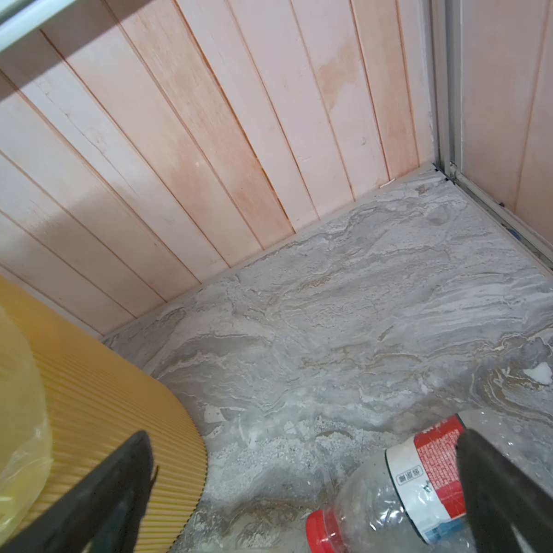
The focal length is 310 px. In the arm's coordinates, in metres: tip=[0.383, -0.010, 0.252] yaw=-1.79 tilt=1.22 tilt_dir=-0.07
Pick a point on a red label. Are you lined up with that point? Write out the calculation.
Red label: at (403, 489)
Where the gripper would land if lowered vertically: (408, 518)
Error right in the picture ≈ 0.001 m
Error up in the picture ≈ 0.016 m
Picture right, in the arm's axes = (cos(yaw), sin(yaw)) = (cos(-1.79), sin(-1.79)) = (-0.217, -0.976)
Picture up, in the arm's axes = (-sin(yaw), cos(yaw)) = (0.976, -0.217)
Move = error right × picture right + error up × picture up = 0.001 × (-0.217, -0.976) + 0.016 × (0.976, -0.217) = (0.015, -0.004) m
New position = tip + move = (0.383, -0.010) + (0.015, -0.004) = (0.398, -0.014) m
Distance to move = √(0.015² + (-0.004)²) = 0.016 m
Lined up (within 0.02 m)? 0.016 < 0.02, so yes
